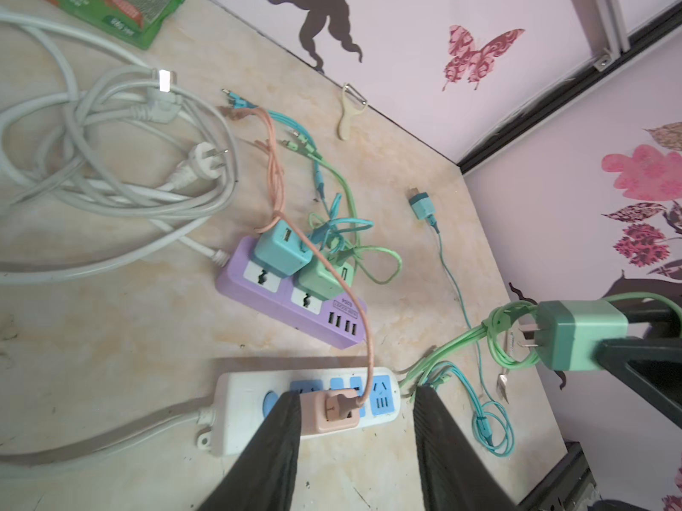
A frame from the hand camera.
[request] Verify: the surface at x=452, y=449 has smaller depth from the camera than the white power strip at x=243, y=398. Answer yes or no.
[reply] yes
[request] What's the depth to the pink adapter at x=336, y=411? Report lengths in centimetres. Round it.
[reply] 20 centimetres
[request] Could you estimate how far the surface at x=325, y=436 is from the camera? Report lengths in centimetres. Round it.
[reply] 28 centimetres
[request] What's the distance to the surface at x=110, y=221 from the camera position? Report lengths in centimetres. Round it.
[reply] 24 centimetres
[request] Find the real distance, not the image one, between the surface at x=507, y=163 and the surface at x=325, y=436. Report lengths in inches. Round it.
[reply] 33 inches
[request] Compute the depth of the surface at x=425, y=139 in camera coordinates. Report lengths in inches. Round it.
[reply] 32 inches
